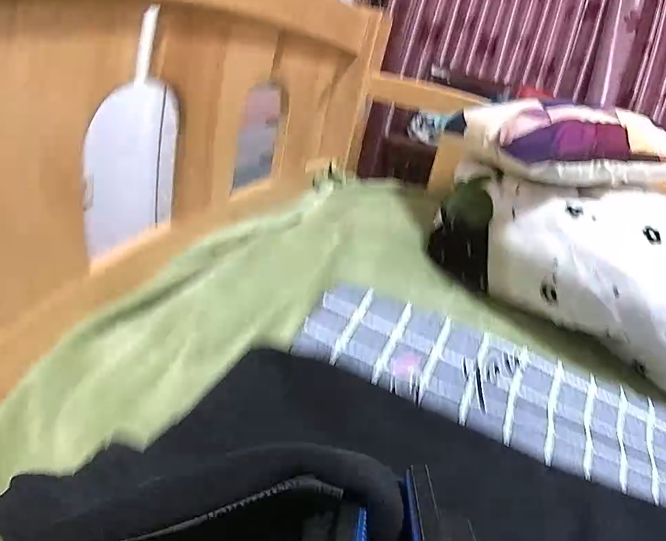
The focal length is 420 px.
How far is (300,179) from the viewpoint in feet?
2.56

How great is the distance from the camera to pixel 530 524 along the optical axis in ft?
0.77

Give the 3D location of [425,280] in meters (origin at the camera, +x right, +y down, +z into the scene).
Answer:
(0.127, 0.012, 0.573)

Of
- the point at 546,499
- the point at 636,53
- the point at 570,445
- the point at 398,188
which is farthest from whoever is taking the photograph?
the point at 636,53

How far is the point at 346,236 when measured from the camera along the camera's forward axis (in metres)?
0.66

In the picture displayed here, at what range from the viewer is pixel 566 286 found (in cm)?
44.1

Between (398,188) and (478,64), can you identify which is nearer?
(398,188)

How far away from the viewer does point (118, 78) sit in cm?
30.6

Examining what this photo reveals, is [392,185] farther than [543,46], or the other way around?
[543,46]

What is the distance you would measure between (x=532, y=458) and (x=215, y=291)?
0.35 metres

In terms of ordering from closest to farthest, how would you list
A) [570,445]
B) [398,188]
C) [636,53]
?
[570,445]
[398,188]
[636,53]

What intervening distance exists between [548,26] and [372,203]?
1751 millimetres

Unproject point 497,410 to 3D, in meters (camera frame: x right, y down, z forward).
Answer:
(0.149, 0.123, 0.348)

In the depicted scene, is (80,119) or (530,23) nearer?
(80,119)

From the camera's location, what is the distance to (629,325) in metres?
0.40

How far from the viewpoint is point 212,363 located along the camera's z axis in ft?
1.15

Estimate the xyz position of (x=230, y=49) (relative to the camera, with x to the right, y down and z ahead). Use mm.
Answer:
(-123, -263, 439)

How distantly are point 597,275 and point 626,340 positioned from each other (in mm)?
93

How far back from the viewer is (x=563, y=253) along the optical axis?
0.44 m

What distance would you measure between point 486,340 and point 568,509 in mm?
196

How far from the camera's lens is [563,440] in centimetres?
32.0

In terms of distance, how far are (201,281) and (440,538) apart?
16.33 inches

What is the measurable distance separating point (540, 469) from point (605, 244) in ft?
0.92
